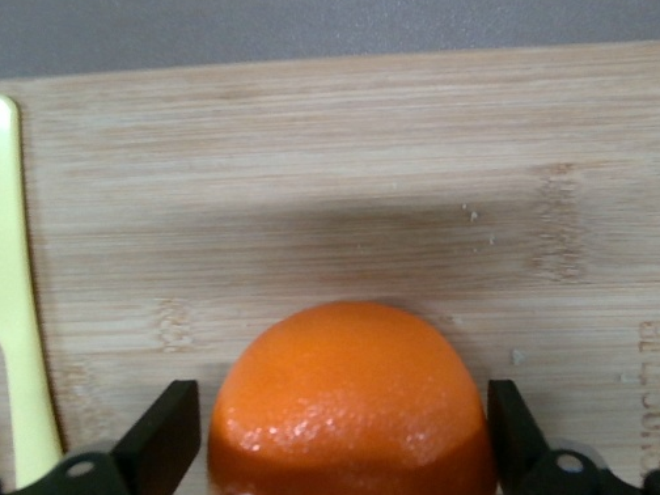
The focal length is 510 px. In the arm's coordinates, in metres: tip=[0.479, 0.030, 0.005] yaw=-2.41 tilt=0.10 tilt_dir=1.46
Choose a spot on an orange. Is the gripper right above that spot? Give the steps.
Orange: at (350, 407)
Going straight down, the gripper lands at: (344, 392)
Offset right in the picture ≈ 0.008 m
Offset up in the picture ≈ 0.021 m, ignoring height (the point only appears below the landing spot because of the viewpoint)
Picture right, in the arm's axes = (cos(yaw), sin(yaw)) = (cos(-2.41), sin(-2.41)) = (-0.744, -0.668)
Picture up, in the arm's axes = (-sin(yaw), cos(yaw)) = (0.668, -0.744)
Move = offset right × picture right + offset up × picture up = 0.008 × (-0.744, -0.668) + 0.021 × (0.668, -0.744) = (0.008, -0.021) m
New position = tip + move = (0.479, 0.030) + (0.008, -0.021) = (0.487, 0.009) m
Length of the move = √(0.008² + (-0.021)²) = 0.022 m
Lined up (within 0.02 m)? 0.022 ≥ 0.02, so no
